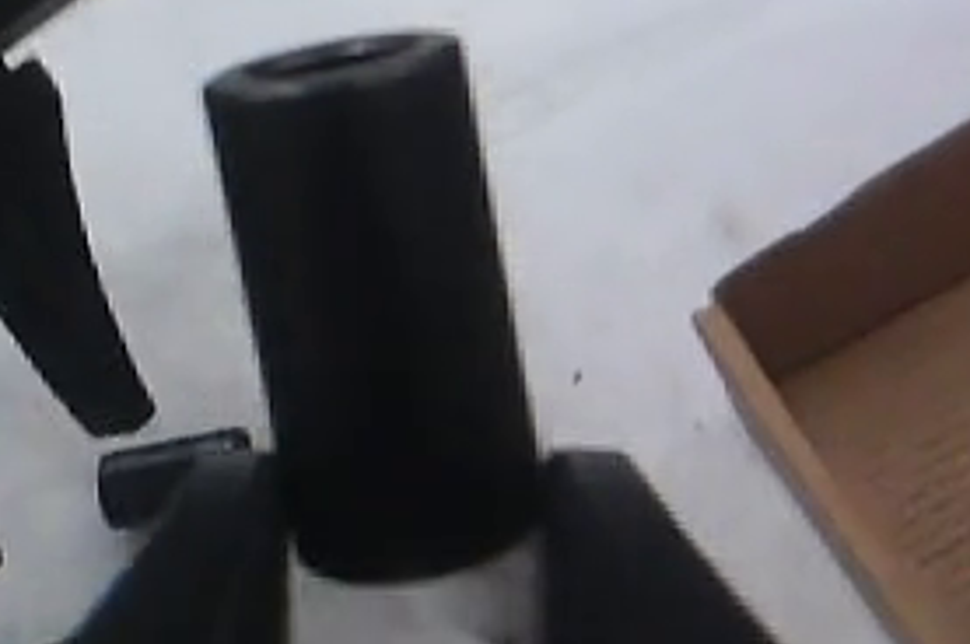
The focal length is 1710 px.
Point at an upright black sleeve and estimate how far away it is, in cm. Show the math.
Position in the image: (362, 299)
Edge pixels: (328, 42), (428, 578)
Apparent size = sqrt((428 - 328)**2 + (578 - 42)**2) = 545 px
True size ~ 3.6 cm
Distance from the camera = focal length * true size / apparent size = 1710 * 3.6 / 545 = 11.3 cm
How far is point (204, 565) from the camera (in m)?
0.097
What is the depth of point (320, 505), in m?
0.114
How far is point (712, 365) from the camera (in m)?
0.385
